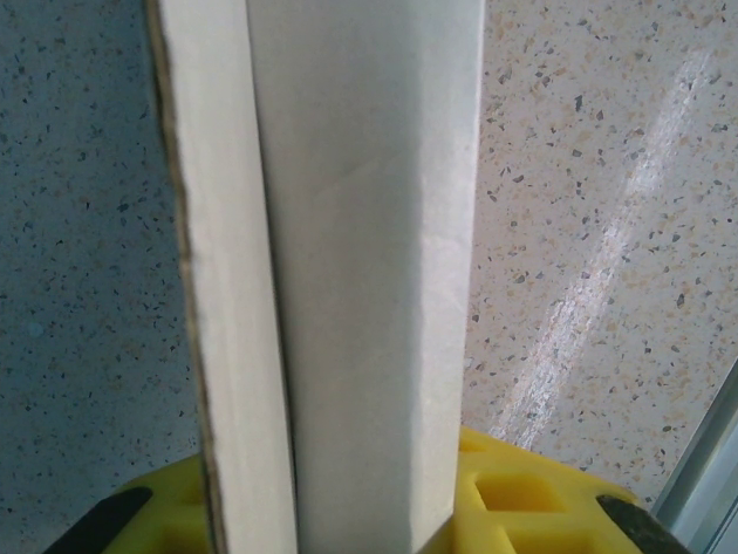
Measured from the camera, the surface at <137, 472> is 21.3 cm away.
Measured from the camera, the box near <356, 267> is 4.9 cm away.
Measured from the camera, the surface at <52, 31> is 17.9 cm away.
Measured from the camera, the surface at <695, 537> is 19.0 cm away.
